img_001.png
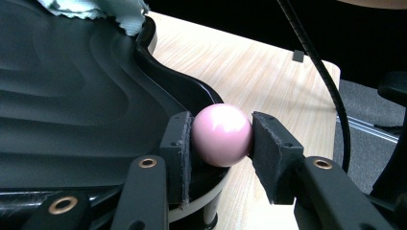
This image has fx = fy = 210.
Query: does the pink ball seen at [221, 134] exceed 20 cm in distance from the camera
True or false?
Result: False
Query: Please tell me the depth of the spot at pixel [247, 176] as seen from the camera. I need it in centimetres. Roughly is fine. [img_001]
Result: 24
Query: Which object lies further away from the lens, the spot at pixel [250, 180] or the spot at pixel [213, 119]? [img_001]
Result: spot at pixel [250, 180]
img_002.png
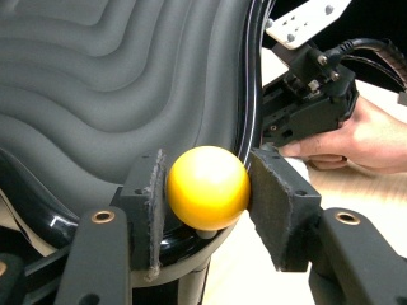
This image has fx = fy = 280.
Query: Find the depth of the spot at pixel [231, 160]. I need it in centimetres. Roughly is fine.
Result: 10
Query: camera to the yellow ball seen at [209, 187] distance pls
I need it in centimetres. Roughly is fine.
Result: 9
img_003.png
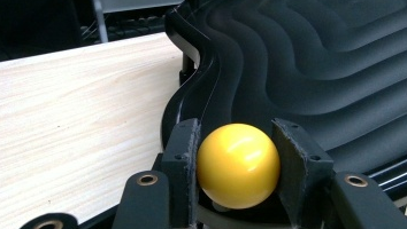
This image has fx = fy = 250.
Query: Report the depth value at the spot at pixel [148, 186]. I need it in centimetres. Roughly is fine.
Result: 7
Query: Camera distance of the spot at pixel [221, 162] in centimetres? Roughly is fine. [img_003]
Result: 9
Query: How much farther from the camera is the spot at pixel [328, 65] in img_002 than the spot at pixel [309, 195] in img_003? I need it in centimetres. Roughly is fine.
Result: 14
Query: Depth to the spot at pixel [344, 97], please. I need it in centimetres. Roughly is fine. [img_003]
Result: 14
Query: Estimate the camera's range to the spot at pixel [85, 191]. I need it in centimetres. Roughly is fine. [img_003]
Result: 22
